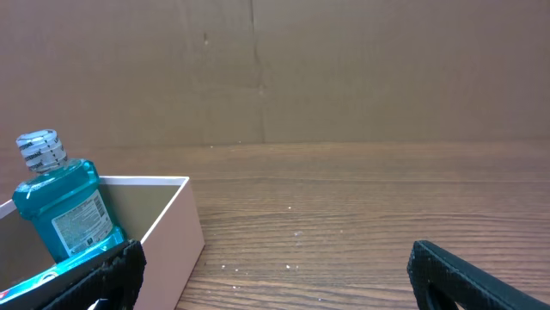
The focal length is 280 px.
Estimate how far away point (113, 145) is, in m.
0.69
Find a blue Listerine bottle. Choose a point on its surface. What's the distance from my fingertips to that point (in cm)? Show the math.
Where the fingertips would meet: at (271, 256), depth ≈ 9.5 cm
Blue Listerine bottle: at (58, 201), depth ≈ 27.4 cm
Forward = object depth - fingertip depth = 27.4 - 9.5 = 17.9 cm
Right of the fingertips ≈ -21.2 cm
Down from the fingertips ≈ 1.2 cm
Straight-line distance = √(forward² + right² + down²) = √(17.9² + (-21.2)² + 1.2²) = 27.8 cm
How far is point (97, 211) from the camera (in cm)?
31.5
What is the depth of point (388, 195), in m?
0.42
